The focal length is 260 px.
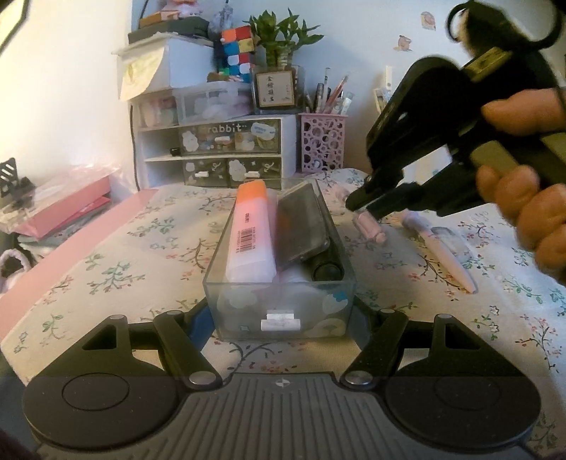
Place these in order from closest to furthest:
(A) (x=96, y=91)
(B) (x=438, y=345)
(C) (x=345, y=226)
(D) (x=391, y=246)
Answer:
(B) (x=438, y=345) < (D) (x=391, y=246) < (C) (x=345, y=226) < (A) (x=96, y=91)

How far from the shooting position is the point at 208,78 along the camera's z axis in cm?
30.0

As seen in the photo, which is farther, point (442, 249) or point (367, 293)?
point (442, 249)

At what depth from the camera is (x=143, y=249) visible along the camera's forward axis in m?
0.221

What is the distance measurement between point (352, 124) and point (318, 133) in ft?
0.255

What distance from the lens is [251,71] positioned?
13.46 inches

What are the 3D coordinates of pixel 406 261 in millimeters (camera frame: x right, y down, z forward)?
(101, 19, 198)

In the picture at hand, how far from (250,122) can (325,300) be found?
0.258 meters

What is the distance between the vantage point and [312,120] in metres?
0.370

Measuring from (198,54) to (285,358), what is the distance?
14.83 inches

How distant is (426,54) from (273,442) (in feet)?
1.705

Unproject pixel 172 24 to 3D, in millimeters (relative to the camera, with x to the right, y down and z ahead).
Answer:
(-143, -278, 236)

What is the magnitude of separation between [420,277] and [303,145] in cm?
28.4

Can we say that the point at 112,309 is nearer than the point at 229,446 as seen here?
No

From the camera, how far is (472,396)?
0.042m

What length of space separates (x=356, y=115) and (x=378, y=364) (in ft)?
1.415

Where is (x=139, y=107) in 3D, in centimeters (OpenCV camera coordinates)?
(-20.2, -18.5, 30.1)

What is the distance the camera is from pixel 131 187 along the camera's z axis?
0.511 metres

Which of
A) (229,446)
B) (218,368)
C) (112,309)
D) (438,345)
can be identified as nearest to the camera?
(229,446)

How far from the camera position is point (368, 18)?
31.3 centimetres

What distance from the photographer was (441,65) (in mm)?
92

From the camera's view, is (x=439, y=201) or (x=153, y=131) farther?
(x=153, y=131)

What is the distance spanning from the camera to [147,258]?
208 mm
